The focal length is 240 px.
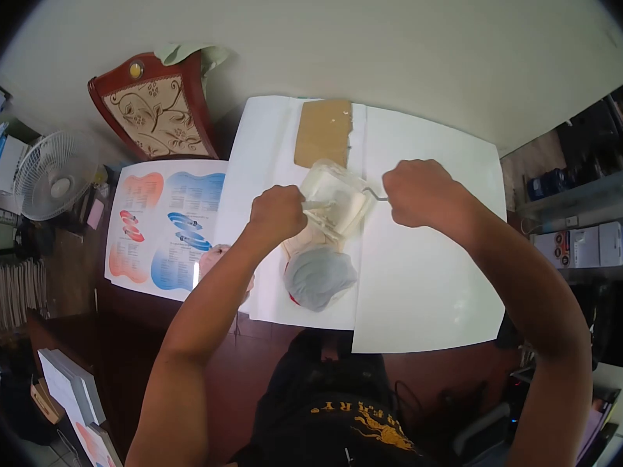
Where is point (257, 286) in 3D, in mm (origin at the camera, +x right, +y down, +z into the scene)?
(-130, 128, 558)

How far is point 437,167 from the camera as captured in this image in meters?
0.256

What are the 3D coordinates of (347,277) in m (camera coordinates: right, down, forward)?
(0.086, 0.104, 0.560)

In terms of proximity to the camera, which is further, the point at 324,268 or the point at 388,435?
the point at 324,268

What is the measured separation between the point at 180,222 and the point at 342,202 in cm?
57.8

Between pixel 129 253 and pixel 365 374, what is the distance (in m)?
0.928

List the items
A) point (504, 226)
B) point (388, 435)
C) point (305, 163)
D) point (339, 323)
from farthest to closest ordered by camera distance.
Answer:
point (305, 163) → point (339, 323) → point (388, 435) → point (504, 226)

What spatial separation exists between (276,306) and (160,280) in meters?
0.509

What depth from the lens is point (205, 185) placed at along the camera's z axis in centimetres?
79.8

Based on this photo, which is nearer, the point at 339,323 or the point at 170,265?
the point at 339,323

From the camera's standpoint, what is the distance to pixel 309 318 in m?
0.543

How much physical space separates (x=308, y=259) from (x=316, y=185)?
0.619ft

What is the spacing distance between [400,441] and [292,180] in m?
0.600

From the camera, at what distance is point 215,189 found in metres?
0.803

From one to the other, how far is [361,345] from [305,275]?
226mm

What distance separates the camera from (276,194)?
36.6 cm

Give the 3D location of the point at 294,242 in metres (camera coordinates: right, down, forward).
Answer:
(-0.041, 0.022, 0.568)

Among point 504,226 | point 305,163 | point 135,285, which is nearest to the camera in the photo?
point 504,226

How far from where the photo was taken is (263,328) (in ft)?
3.912

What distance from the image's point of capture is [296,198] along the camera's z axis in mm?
368

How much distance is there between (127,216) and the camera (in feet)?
2.540

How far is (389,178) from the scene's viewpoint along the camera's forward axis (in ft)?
0.940
